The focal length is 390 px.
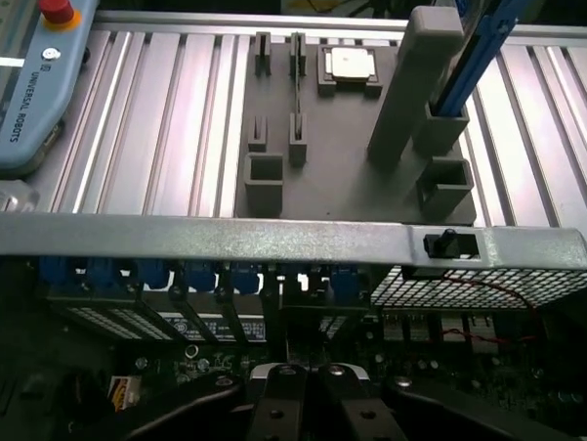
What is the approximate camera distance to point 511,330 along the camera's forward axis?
10.62 inches

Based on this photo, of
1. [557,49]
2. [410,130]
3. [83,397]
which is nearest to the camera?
[83,397]

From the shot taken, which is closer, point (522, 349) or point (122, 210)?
point (522, 349)

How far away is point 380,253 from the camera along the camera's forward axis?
0.136 metres

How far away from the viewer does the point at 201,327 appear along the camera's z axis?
0.714 ft

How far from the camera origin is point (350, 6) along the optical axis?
5.138 ft

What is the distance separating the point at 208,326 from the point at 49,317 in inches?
3.09

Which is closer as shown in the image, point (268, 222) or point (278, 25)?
point (268, 222)

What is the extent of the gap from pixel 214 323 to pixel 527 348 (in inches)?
8.62

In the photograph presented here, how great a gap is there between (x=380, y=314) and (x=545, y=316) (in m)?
0.108

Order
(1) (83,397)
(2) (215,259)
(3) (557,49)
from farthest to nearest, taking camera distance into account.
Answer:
(3) (557,49), (1) (83,397), (2) (215,259)

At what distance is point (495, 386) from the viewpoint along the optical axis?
0.846 ft

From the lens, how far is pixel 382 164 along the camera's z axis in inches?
14.04

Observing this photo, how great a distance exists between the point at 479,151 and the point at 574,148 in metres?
0.098

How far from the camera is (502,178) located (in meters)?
0.361

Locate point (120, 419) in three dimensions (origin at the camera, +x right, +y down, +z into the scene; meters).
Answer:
(-0.037, 0.043, 0.081)

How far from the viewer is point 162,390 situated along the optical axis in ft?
0.813

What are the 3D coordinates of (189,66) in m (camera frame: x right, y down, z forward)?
(-0.112, -0.165, 0.412)

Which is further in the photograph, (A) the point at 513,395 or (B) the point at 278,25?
(B) the point at 278,25

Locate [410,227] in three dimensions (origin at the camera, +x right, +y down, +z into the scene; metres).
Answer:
(0.043, 0.003, 0.142)

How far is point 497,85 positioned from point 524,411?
0.326 meters

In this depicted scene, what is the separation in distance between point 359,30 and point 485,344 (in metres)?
0.366

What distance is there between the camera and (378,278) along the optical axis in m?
0.189
